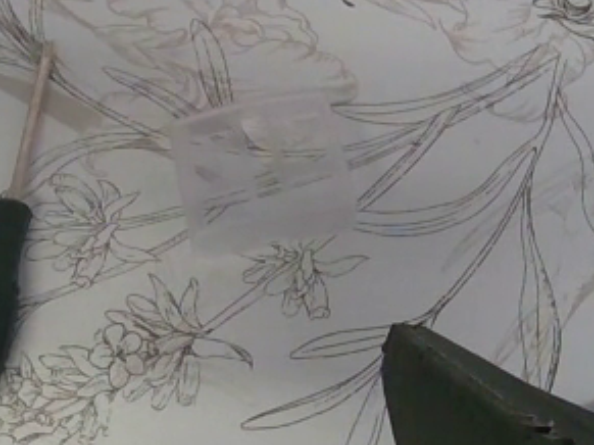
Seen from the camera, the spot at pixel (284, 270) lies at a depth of 29cm.
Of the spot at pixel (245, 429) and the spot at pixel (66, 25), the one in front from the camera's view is the spot at pixel (245, 429).
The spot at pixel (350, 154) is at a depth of 31cm.
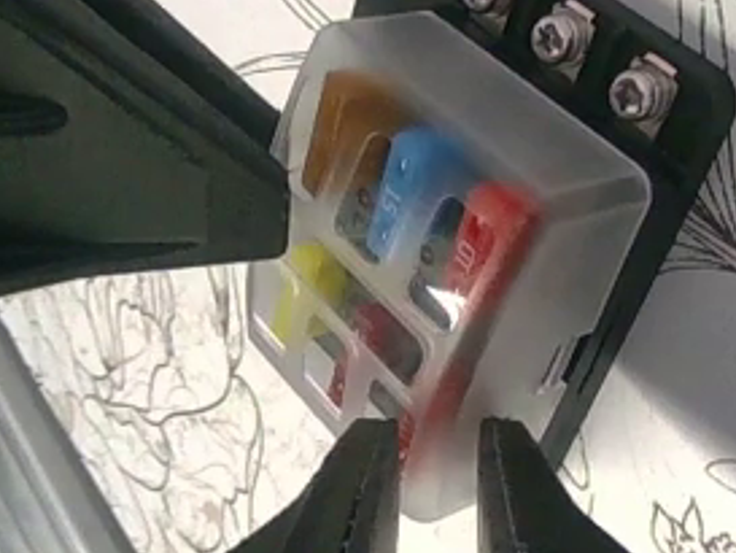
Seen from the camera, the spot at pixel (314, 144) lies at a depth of 16cm.
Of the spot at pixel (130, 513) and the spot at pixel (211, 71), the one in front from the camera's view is the spot at pixel (211, 71).
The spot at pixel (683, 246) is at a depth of 14cm.
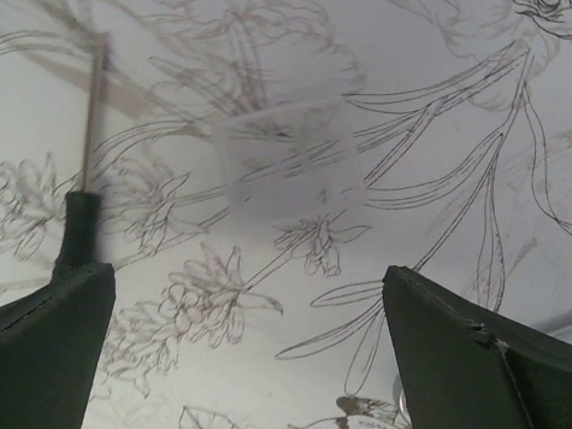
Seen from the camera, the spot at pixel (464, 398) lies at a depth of 10cm.
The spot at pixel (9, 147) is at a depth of 21cm.
